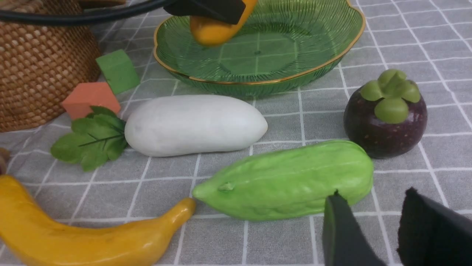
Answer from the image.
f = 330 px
Is the white radish more than 3 cm wide, edge to edge? True or false?
true

Work out how far the white radish is from the camera's viewpoint.
28.0 cm

The white radish: how long?
12.5 cm

